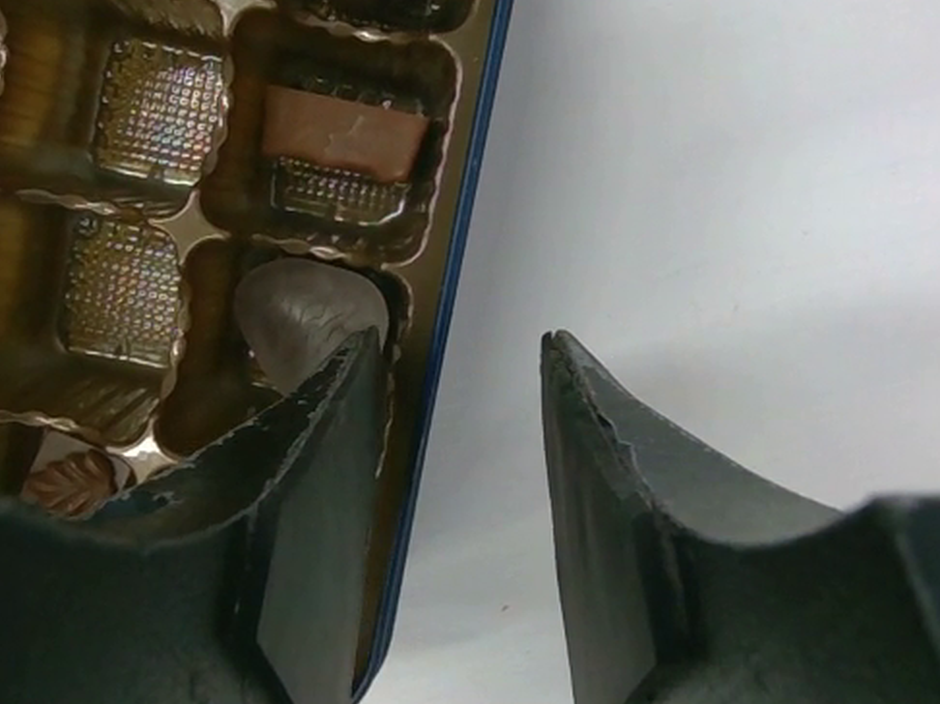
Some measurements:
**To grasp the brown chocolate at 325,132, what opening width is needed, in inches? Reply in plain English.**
To grasp the brown chocolate at 325,132, the gripper must open about 0.6 inches.

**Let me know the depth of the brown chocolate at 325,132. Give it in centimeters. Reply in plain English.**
Looking through the camera, the brown chocolate at 325,132 is about 17.9 centimeters away.

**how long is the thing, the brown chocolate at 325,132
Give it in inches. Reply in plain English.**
At full length, the brown chocolate at 325,132 measures close to 1.3 inches.

